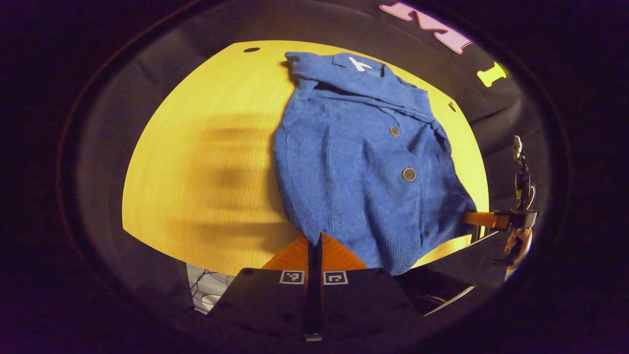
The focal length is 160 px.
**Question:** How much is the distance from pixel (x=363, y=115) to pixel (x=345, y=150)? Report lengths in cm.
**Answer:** 8.6 cm

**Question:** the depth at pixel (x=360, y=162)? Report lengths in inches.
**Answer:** 8.5 in

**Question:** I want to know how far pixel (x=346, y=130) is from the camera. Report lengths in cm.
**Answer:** 21.7 cm

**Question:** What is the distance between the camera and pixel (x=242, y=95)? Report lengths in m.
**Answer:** 0.227 m

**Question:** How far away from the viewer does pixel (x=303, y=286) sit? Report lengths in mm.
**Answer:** 66 mm

